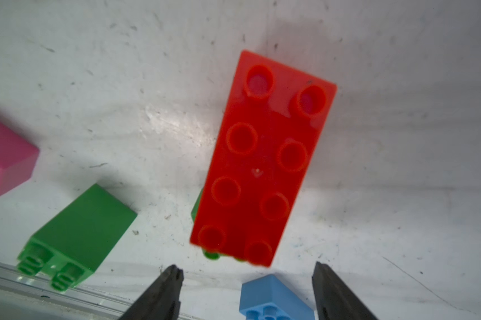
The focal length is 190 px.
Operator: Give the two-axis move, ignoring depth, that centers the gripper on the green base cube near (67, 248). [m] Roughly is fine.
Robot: 0.09 meters left / 0.01 meters up
